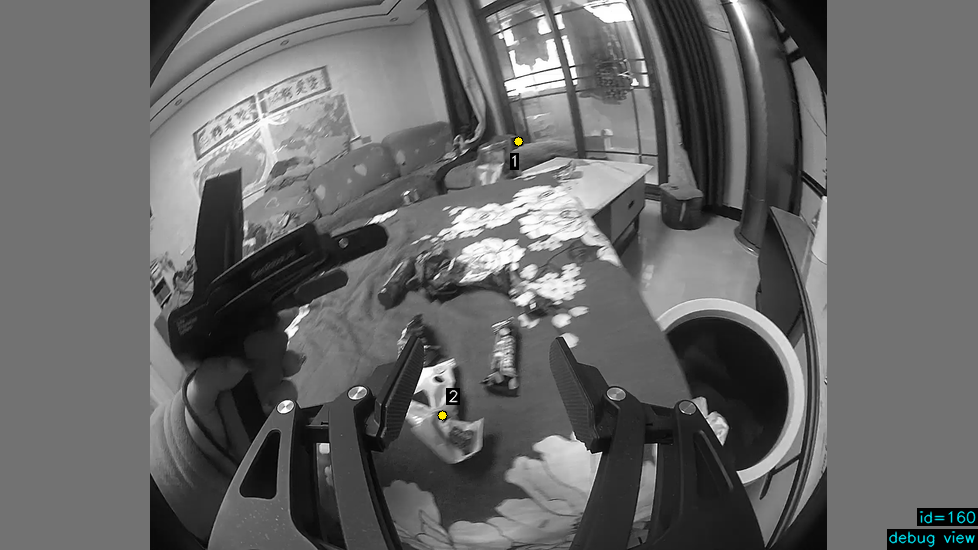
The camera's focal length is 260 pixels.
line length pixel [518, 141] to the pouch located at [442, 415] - 262.1 centimetres
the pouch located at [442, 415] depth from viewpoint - 17.0 centimetres
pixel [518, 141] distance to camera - 231.8 centimetres
